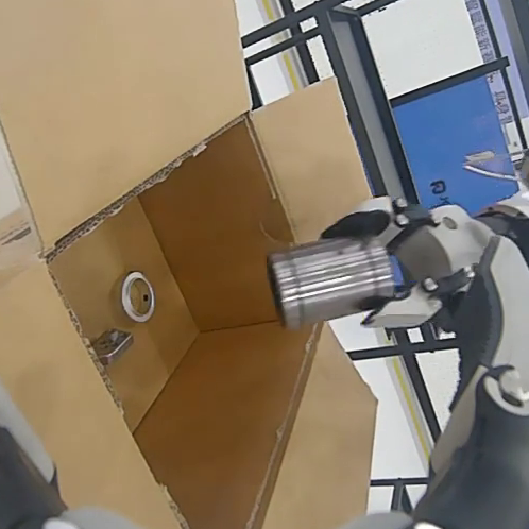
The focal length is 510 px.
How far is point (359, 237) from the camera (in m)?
0.339
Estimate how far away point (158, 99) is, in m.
0.308
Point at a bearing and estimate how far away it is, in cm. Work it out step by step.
Pixel: (324, 286)
Endpoints: (273, 292), (397, 264)
Size in pixels = √((397 − 273)² + (292 − 264)²) = 127 px
True size ≈ 8.2 cm
Depth = focal length × true size / size in pixels = 510 × 8.2 / 127 = 32.9 cm
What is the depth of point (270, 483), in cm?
34.6
